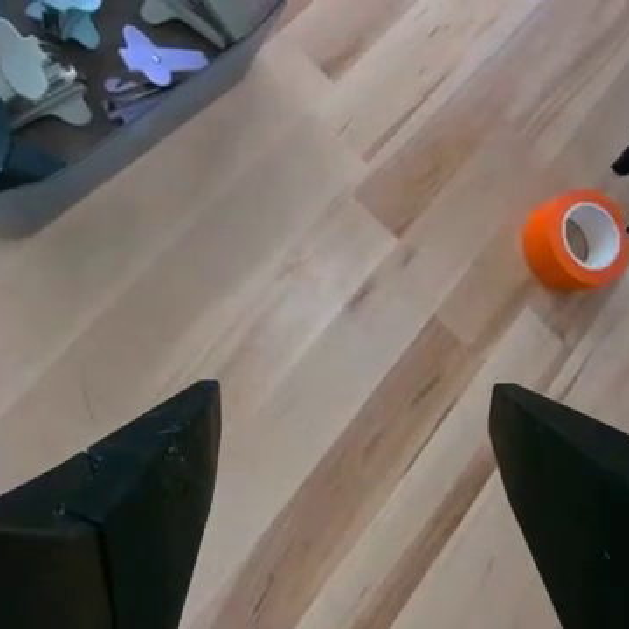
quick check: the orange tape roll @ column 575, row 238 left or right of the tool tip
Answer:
Right, I think.
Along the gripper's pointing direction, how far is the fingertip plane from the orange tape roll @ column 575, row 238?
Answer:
Approx. 256 mm.
